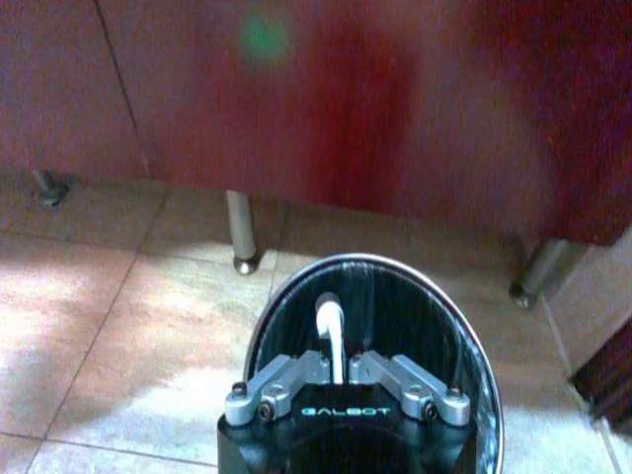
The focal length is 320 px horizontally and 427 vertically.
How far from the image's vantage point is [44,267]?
2.132 ft

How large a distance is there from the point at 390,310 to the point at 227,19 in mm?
322

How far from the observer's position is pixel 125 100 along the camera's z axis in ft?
1.485

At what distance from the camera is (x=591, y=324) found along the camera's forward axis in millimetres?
558

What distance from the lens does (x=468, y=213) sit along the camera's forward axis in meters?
0.505

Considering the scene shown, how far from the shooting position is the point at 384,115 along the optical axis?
42.8cm

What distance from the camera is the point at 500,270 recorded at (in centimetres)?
72.6

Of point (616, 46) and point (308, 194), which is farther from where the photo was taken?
point (308, 194)

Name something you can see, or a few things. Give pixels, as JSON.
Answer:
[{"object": "thin white stick", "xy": [331, 330]}]

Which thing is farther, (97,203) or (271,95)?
(97,203)

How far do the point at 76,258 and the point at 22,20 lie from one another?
37.4 cm

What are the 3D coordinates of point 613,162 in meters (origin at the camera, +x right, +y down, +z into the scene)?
(0.402, -0.081, 0.432)

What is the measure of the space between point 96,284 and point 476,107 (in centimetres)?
70.8

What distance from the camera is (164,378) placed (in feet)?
1.785

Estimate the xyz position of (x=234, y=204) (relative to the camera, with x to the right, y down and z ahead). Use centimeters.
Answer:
(-15.3, -5.2, 59.4)

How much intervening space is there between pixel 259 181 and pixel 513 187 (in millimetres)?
382

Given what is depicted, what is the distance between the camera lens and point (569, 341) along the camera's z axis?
60.4cm

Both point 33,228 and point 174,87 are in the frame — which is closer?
point 174,87
